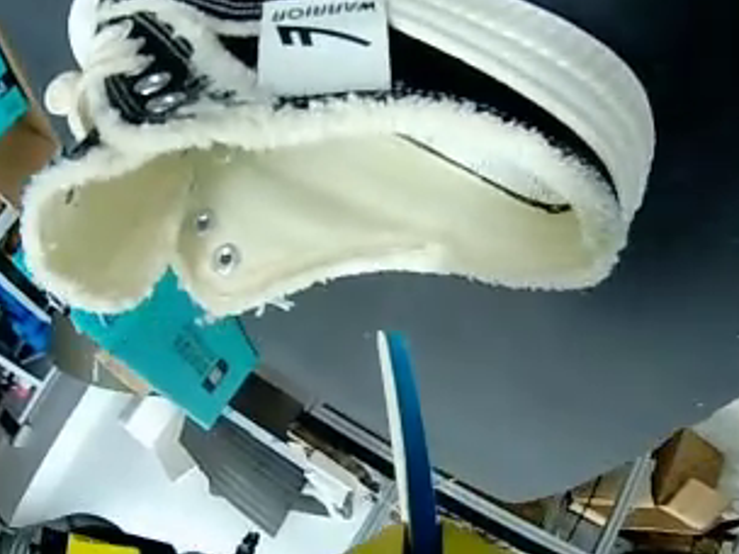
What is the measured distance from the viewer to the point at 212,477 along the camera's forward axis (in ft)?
9.685

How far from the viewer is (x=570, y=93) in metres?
0.120

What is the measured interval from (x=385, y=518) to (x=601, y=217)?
4.432ft

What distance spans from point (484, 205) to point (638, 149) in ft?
0.207

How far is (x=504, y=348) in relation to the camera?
310mm

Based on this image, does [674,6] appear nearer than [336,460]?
Yes

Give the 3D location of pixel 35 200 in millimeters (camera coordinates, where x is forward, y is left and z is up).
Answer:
(116, 90, 23)

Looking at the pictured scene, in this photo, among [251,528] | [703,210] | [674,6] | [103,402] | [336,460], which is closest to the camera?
[674,6]

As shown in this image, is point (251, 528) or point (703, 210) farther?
point (251, 528)

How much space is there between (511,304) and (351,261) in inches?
4.94

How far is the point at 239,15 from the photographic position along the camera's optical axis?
141 millimetres

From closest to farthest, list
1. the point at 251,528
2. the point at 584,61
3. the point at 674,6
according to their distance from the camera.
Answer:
the point at 674,6
the point at 584,61
the point at 251,528

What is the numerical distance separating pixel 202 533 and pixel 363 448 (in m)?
2.242

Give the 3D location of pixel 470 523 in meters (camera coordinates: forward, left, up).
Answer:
(1.232, -0.263, -0.656)

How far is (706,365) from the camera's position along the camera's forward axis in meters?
0.202

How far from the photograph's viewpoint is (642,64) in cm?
12.4

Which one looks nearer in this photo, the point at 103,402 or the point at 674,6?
the point at 674,6

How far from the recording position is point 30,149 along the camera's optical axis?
52.92 inches

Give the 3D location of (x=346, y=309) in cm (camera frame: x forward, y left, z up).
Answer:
(41.4, 1.9, -2.6)

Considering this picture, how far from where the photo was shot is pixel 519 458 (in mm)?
469

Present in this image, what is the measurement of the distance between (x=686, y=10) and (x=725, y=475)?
2.243 m

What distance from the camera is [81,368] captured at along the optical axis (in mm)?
2449

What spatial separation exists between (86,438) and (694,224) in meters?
3.979
